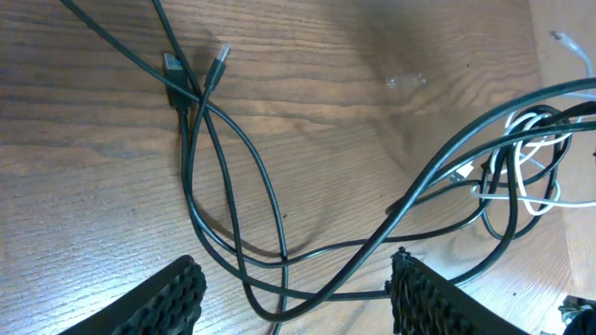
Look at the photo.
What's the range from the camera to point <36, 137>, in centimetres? 18.0
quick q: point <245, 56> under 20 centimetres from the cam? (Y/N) N
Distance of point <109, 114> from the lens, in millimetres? 202
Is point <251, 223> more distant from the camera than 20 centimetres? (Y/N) Y
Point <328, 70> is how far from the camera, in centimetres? 31.5
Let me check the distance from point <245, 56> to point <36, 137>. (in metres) 0.159
